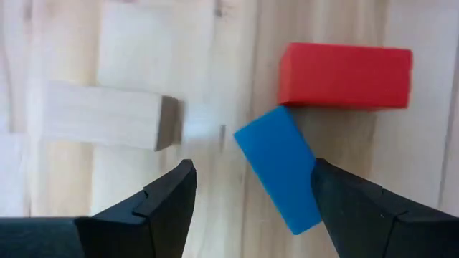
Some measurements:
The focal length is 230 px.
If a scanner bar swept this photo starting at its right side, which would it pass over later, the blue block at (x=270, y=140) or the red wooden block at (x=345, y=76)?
The blue block
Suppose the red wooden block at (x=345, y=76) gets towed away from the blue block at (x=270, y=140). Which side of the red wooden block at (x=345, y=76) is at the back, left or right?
Left
